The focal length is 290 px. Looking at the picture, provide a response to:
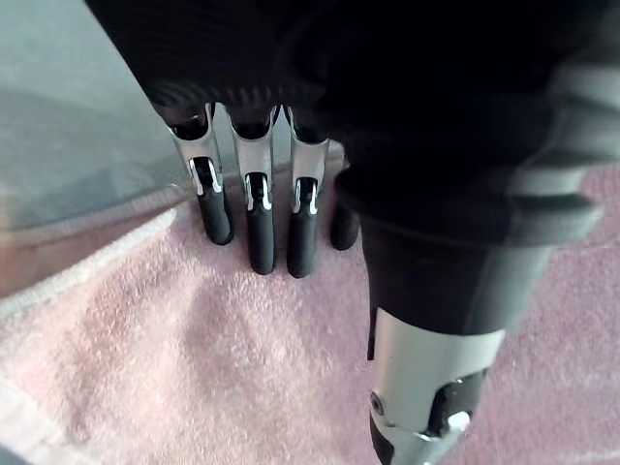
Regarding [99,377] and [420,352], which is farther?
[99,377]

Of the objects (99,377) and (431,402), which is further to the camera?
(99,377)

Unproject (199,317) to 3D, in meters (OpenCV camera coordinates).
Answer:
(-0.054, 0.035, 0.134)

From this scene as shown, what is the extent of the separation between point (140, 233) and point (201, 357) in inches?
2.51

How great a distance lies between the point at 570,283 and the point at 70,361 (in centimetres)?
23.6

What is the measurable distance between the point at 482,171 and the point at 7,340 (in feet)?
0.547

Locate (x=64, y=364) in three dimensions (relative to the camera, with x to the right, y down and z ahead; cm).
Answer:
(-11.0, 5.3, 12.7)

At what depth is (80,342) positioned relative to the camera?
12.6cm

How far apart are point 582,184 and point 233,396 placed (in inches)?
7.65

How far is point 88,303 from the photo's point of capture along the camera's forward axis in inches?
4.83

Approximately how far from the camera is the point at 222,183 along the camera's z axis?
0.114m

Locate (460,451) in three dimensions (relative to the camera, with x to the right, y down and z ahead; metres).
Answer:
(0.072, 0.107, 0.150)

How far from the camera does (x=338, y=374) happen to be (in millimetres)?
150

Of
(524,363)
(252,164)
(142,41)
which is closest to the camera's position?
(142,41)

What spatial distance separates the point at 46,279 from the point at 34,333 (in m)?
0.024

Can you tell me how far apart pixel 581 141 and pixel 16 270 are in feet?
0.553

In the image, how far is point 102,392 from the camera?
132mm

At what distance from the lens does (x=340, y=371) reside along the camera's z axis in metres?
0.150

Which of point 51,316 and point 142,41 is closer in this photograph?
point 142,41

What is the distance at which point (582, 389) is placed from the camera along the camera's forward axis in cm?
15.2

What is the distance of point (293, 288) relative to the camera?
13.9cm

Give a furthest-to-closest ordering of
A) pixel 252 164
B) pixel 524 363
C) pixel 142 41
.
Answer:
pixel 524 363 > pixel 252 164 > pixel 142 41

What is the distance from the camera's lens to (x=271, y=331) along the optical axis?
0.140m
